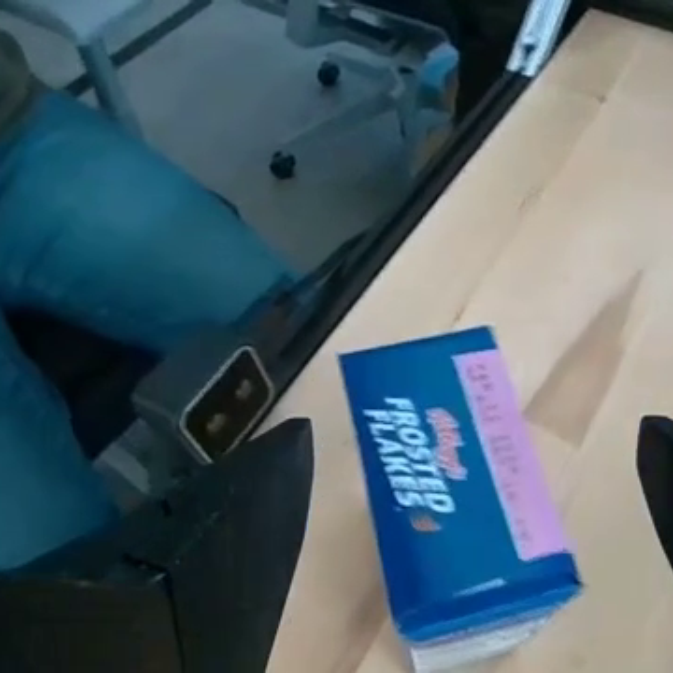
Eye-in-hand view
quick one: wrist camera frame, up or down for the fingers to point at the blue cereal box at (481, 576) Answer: down
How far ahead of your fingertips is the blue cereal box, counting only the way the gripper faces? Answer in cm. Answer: 0.9
